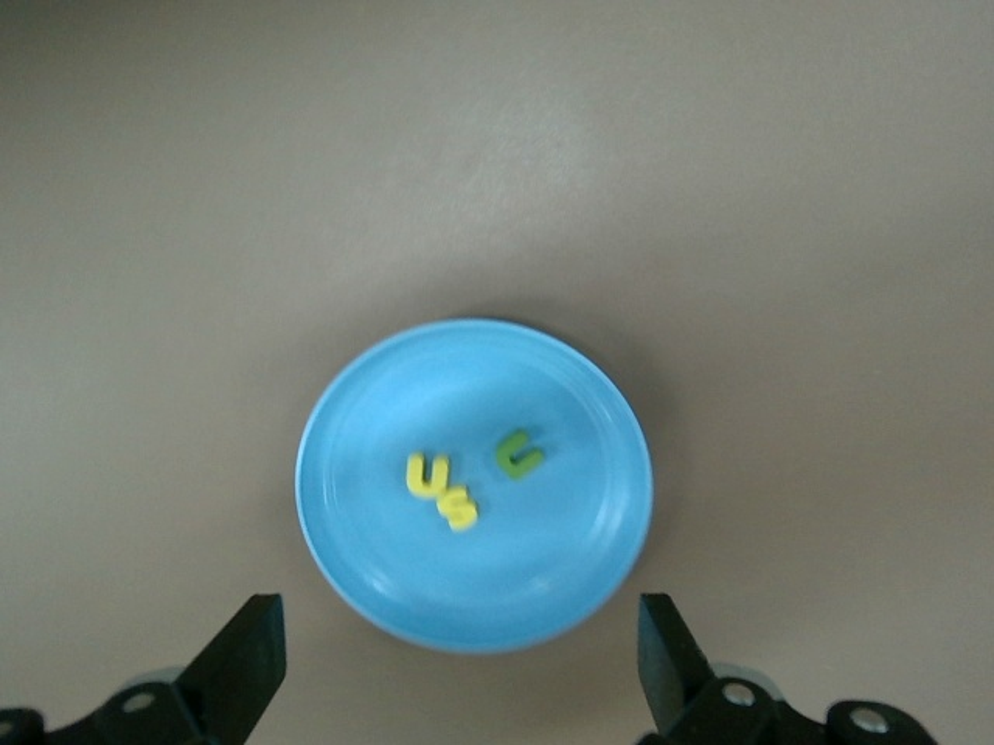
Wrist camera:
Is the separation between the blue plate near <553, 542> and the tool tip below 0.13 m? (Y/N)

N

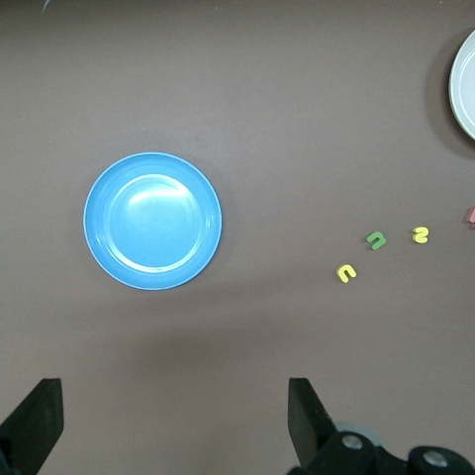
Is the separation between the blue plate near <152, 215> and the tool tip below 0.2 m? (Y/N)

N

